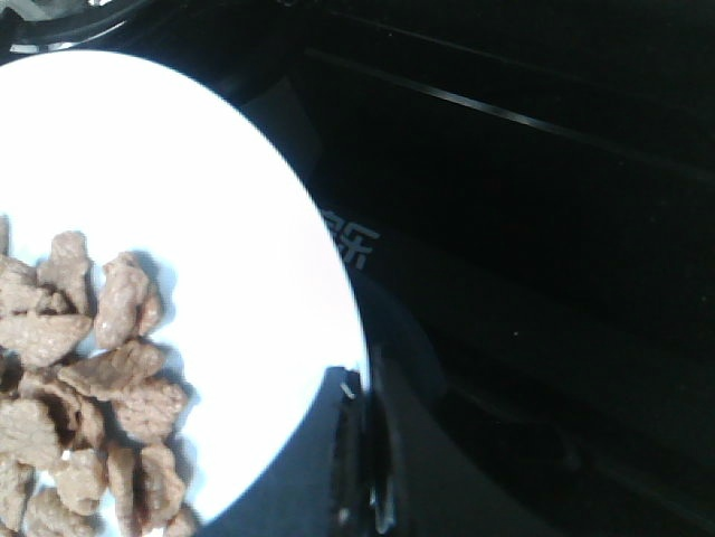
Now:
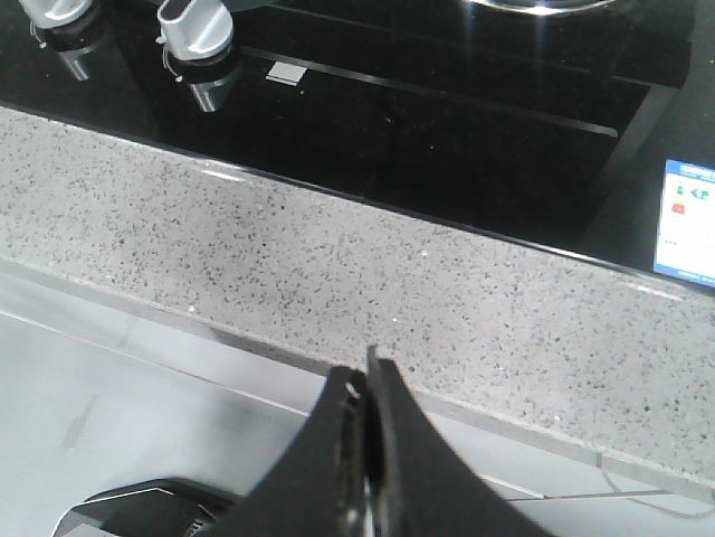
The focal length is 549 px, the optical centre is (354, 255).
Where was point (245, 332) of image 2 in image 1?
out of view
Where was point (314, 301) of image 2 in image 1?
out of view
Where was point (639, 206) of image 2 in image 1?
out of view
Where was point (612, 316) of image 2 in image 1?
out of view
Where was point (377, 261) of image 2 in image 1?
out of view
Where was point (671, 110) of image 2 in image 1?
out of view
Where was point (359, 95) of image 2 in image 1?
out of view
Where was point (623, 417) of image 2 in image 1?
out of view
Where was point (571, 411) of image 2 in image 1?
out of view
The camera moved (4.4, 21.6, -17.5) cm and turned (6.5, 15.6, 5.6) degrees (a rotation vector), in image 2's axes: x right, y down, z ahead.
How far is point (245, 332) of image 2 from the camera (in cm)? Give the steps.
Match in image 1: out of view, so can't triangulate
Depth by eye ≈ 26.6 cm
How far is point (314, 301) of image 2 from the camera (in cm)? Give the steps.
Match in image 1: out of view, so can't triangulate
Depth by eye ≈ 27.1 cm
